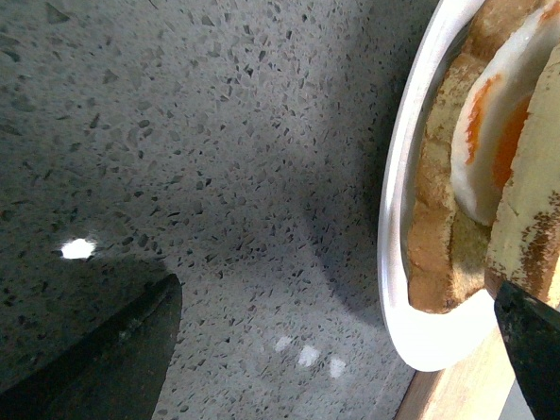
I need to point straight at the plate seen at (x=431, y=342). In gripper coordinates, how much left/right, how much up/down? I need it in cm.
Right: 5.2 cm, down: 7.3 cm.

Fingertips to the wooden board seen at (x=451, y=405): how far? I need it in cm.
20.7 cm.

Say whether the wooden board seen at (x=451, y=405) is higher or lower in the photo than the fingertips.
Lower.

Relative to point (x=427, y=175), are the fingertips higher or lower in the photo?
Lower.

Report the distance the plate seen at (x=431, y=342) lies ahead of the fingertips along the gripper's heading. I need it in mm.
49 mm.

